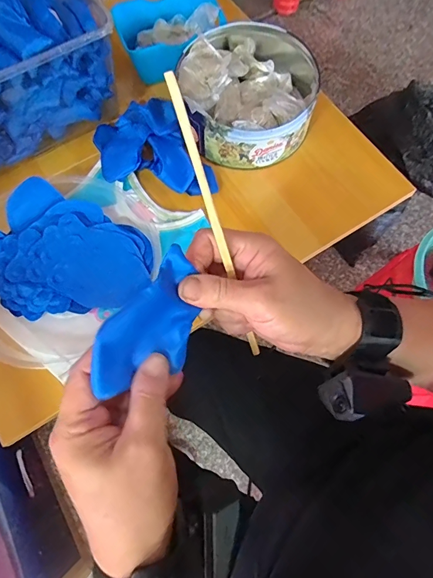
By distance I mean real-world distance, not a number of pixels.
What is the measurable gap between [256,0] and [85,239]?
4.057ft

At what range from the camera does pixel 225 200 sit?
0.50 metres

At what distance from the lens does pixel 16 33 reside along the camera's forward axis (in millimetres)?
410

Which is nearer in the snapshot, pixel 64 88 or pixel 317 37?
pixel 64 88

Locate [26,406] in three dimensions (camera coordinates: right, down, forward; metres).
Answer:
(-0.211, 0.130, 0.413)

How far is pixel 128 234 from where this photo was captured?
466 millimetres

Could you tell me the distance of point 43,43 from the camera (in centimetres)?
40.7

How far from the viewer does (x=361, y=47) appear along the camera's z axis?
118.9 centimetres

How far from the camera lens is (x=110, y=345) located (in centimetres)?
23.1

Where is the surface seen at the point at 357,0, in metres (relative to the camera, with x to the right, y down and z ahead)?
(0.471, -0.966, 1.250)

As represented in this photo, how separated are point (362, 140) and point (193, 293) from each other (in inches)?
16.10

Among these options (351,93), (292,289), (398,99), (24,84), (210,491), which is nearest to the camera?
(292,289)

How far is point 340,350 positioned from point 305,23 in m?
1.34

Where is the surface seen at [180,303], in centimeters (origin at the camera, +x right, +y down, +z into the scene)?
(-2.5, 1.0, 25.4)

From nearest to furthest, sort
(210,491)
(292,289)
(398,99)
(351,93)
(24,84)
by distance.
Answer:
1. (292,289)
2. (24,84)
3. (210,491)
4. (398,99)
5. (351,93)

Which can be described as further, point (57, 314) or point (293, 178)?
point (293, 178)

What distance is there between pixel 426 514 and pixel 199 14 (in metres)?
0.64

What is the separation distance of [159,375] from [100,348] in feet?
0.14

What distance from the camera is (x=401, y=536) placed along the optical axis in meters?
0.22

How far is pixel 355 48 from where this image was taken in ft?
3.90

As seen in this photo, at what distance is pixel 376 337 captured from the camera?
0.865 feet

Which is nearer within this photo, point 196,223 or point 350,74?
point 196,223

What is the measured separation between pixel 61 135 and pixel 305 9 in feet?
3.75
